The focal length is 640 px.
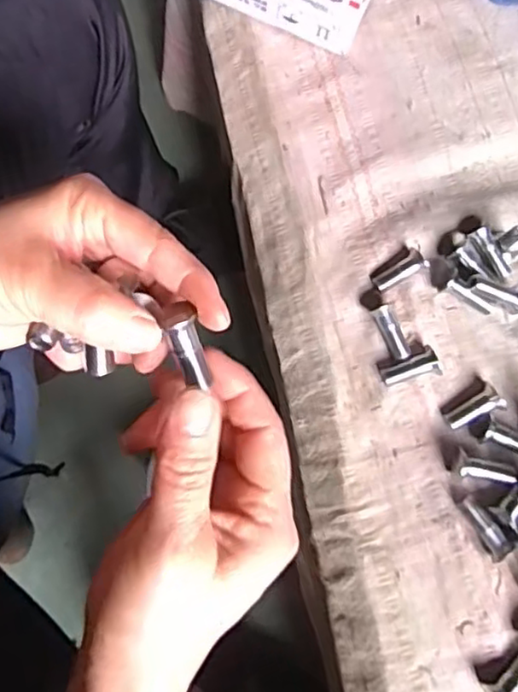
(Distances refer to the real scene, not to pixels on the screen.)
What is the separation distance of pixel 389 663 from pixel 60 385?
16.96 inches

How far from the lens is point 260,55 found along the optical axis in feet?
1.432

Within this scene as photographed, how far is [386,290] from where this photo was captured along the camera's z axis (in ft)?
1.384

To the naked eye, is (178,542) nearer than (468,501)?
Yes

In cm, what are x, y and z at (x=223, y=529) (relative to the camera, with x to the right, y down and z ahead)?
(-1.4, 6.3, 25.3)

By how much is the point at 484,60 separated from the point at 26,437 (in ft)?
1.546

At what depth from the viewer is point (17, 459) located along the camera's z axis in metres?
0.553

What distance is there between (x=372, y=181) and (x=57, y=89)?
217mm

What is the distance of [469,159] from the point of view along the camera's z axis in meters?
0.443

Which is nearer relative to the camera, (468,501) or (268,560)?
(268,560)

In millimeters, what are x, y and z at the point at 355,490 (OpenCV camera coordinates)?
(56, 80, 413)

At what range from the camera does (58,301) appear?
224 millimetres

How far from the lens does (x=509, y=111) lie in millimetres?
444

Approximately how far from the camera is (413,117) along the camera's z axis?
44.0cm

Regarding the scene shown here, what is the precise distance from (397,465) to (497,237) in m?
0.161

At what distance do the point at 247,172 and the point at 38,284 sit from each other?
0.835 ft

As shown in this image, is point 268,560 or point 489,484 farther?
point 489,484

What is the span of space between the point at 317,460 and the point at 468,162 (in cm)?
22.7

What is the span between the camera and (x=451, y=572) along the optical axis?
411 millimetres

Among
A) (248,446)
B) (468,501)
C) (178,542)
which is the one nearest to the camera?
(178,542)

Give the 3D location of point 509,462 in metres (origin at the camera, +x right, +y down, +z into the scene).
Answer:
(0.149, 0.064, 0.416)

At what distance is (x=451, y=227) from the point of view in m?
0.431

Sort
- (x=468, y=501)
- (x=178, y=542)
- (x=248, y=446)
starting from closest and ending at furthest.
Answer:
(x=178, y=542)
(x=248, y=446)
(x=468, y=501)
